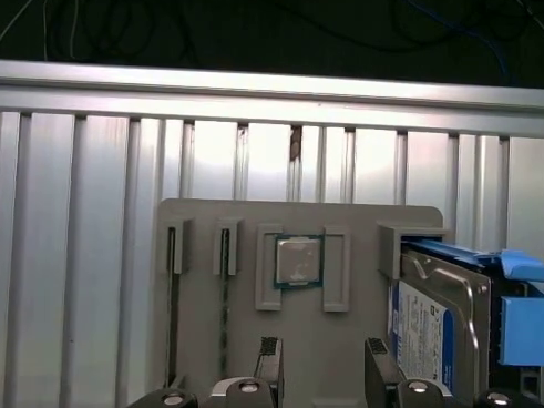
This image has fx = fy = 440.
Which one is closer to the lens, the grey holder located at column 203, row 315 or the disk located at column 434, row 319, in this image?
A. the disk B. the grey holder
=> A
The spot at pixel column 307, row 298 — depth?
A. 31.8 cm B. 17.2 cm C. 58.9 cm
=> A
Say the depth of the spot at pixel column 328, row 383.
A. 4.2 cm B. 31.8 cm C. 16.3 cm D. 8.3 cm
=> B
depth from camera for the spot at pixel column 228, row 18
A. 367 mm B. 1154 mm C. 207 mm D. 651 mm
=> B
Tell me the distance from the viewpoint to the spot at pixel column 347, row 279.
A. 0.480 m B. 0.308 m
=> B
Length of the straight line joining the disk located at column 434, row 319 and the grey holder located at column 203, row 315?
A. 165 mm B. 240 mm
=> A
